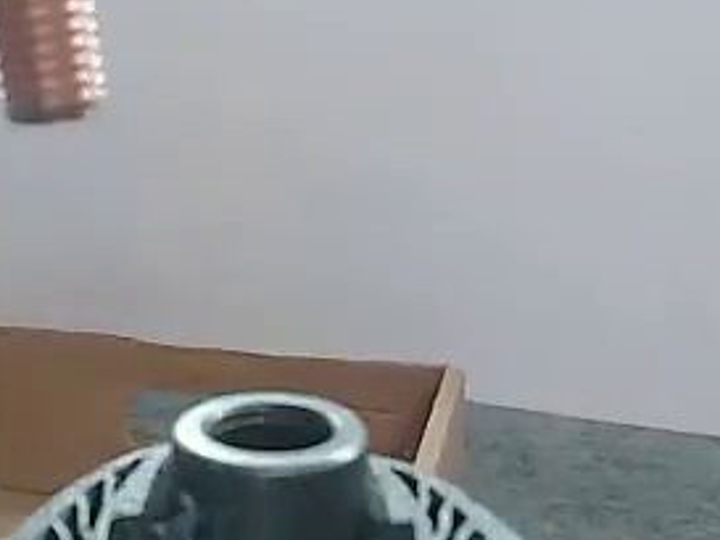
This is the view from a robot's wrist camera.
Question: Okay, how far behind point (346, 488) does point (425, 67) sit? (Unit: cm) No need to be exact.
Answer: approx. 34 cm

Question: From the viewpoint of this shot, is point (320, 304) under 80 cm away?
Answer: yes

Question: How far is it from point (652, 54) over to point (346, 488)? (Unit: cm) No need to be exact.
Answer: approx. 35 cm

Question: Where along the depth axis is point (64, 154), counting from the camera? (Unit: cm) No need to be exact.
Answer: approx. 52 cm

